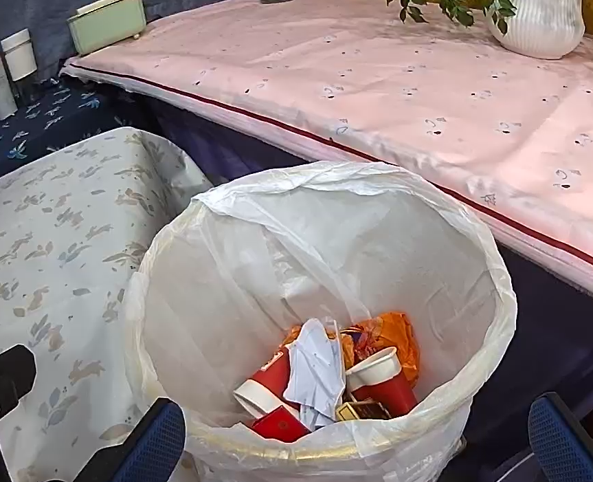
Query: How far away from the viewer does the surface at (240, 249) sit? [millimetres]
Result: Around 364 millimeters.
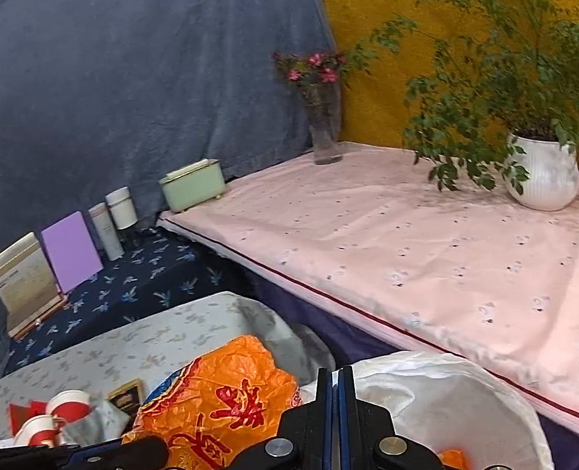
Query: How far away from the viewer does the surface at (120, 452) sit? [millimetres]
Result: Around 120 millimeters.
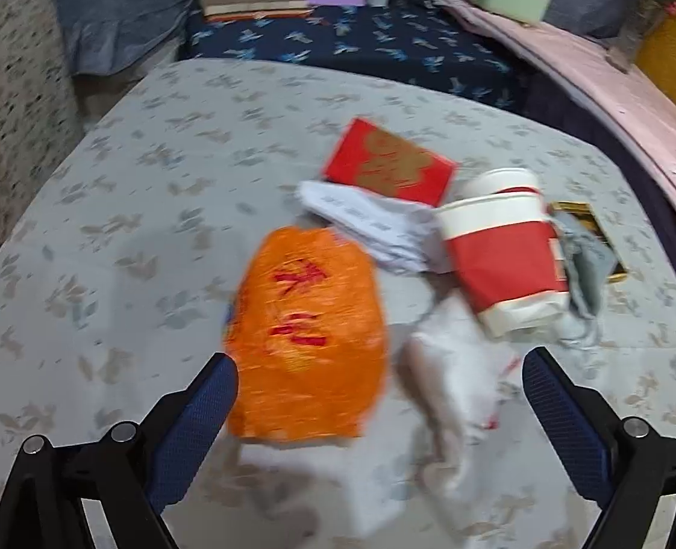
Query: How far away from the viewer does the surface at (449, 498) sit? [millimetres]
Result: Around 171 millimeters.
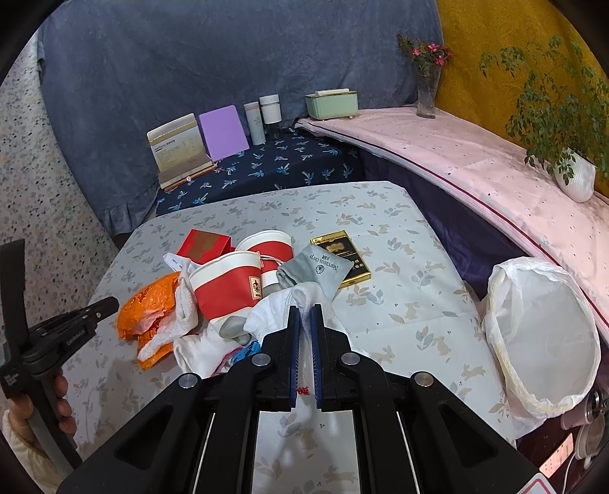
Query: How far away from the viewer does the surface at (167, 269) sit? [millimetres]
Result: Around 367 millimeters.
